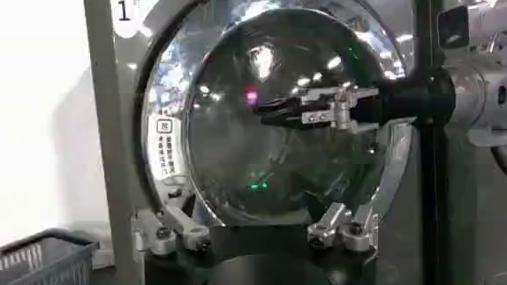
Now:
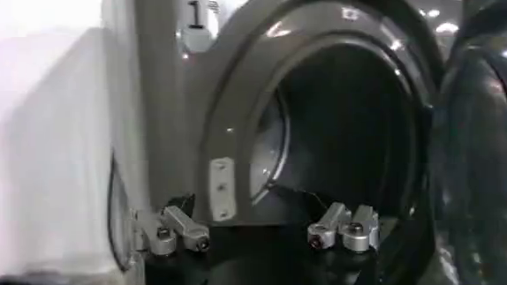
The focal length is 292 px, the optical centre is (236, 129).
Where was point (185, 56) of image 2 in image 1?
[119, 41]
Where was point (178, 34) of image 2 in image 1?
[113, 26]
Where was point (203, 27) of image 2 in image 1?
[130, 19]
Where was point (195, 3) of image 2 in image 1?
[123, 2]
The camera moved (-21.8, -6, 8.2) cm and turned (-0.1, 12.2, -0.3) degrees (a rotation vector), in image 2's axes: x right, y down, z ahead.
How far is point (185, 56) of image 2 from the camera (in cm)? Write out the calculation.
Match in image 1: (119, 41)
Lens distortion: small
Without the rotation = (119, 41) rotated by (0.1, -12.2, 0.3) degrees = (39, 29)
Disparity in x = 39 − 185 = -146 px
Pixels from centre = 39 − 236 = -197 px
Depth = (focal length × move right − pixels from centre × move ahead) ÷ disparity = (292 × (-21.8) − (-197) × 8.2) ÷ (-146) = (-6365.6 − (-1615.4)) ÷ (-146) = -4750.2 ÷ (-146) = 32.5 cm
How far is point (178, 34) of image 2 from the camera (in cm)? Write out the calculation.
Match in image 1: (113, 26)
Lens distortion: small
Without the rotation = (113, 26) rotated by (0.1, -12.2, 0.3) degrees = (32, 12)
Disparity in x = 32 − 178 = -146 px
Pixels from centre = 32 − 236 = -204 px
Depth = (focal length × move right − pixels from centre × move ahead) ÷ disparity = (292 × (-21.8) − (-204) × 8.2) ÷ (-146) = (-6365.6 − (-1672.8)) ÷ (-146) = -4692.8 ÷ (-146) = 32.1 cm
